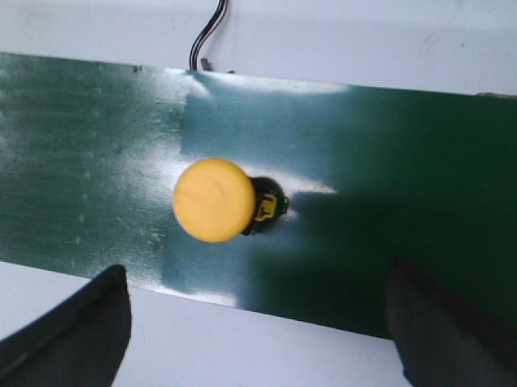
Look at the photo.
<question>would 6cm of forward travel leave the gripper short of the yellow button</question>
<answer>No</answer>
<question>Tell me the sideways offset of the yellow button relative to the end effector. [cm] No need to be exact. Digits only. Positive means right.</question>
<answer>-2</answer>
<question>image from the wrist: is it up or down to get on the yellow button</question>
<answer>up</answer>
